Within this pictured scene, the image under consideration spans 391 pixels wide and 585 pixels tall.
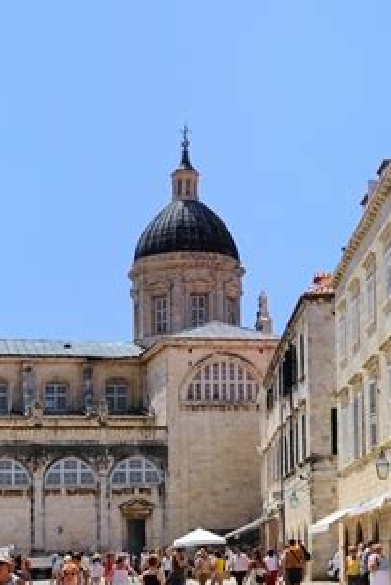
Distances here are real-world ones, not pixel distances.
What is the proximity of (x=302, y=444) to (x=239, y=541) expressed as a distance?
2502 cm

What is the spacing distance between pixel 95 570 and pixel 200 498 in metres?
25.9

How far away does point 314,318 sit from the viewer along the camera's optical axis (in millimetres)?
49433

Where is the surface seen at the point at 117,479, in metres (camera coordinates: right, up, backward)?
(-4.52, -10.77, -77.46)

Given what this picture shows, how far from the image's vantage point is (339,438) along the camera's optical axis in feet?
147

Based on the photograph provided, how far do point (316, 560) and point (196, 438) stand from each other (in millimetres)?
29110

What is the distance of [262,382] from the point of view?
254 feet

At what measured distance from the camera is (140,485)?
77407 millimetres

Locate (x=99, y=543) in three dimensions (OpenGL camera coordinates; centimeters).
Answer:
(-544, -1423, -7615)

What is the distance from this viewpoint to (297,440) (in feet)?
179

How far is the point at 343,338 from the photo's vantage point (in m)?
44.0

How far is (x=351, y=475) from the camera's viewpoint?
4181 centimetres

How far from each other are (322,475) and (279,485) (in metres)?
13.4

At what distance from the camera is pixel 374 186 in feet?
117

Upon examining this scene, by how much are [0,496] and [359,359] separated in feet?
133

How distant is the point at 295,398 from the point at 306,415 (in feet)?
13.6

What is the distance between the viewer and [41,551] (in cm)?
7560

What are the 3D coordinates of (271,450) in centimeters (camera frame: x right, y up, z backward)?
(379, -782, -6646)
